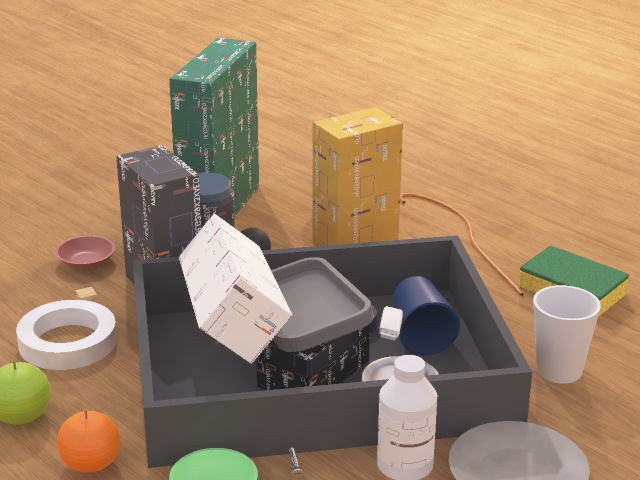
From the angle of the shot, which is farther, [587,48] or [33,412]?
[587,48]

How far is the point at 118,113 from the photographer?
2098 millimetres

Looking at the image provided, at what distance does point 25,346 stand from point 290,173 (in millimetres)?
581

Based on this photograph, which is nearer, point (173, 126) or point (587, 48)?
point (173, 126)

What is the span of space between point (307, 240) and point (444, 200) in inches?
9.06

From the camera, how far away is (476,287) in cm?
146.7

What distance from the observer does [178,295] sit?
1.538m

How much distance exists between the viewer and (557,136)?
6.640 feet

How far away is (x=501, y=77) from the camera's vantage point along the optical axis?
7.373ft

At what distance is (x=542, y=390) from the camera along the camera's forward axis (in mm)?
1415

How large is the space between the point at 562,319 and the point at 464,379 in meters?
0.145

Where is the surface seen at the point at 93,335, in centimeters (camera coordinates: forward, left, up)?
(146.6, 26.1, -11.0)

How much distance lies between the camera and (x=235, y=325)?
1.287 metres

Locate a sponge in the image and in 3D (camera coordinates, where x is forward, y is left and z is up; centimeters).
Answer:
(575,274), at (158.0, -31.8, -4.3)

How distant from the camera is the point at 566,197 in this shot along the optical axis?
183.5 cm

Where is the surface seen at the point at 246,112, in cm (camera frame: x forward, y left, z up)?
(175.6, 10.2, 17.6)

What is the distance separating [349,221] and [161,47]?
868mm

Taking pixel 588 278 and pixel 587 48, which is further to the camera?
pixel 587 48
